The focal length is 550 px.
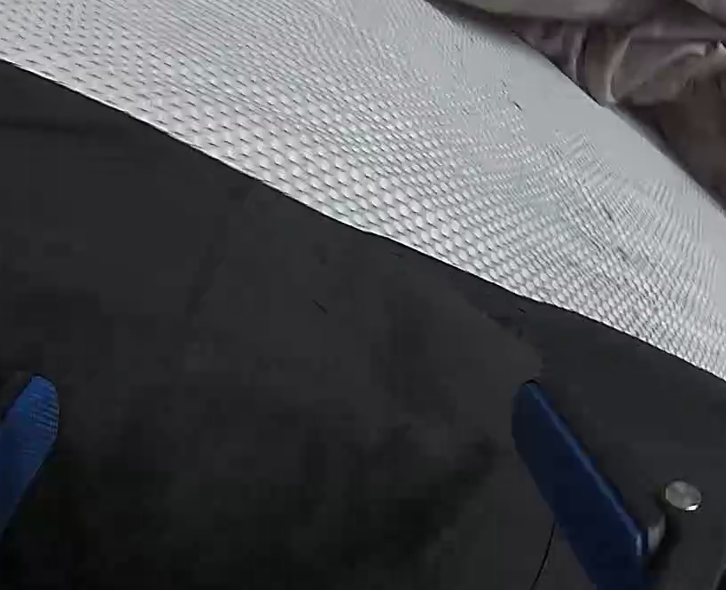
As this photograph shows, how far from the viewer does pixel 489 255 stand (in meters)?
0.343

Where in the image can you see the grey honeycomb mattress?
(262, 35)

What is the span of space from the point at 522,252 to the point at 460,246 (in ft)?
0.197

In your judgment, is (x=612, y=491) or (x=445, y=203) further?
(x=445, y=203)

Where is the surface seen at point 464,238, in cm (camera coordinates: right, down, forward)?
(6.4, -3.5, 33.9)

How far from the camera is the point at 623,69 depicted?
604 millimetres

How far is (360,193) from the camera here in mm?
310

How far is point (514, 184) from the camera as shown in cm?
40.9

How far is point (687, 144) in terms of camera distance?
698 millimetres

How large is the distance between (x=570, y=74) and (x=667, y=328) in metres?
0.368

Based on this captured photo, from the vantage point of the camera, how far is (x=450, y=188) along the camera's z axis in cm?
36.2

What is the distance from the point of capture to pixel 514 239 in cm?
37.0

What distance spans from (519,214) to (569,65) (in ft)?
1.160

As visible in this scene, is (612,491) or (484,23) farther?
(484,23)

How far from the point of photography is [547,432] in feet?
0.354

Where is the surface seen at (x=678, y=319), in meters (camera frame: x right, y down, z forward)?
(0.292, 0.031, 0.445)

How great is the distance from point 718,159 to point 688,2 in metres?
0.272

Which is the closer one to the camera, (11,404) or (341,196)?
(11,404)
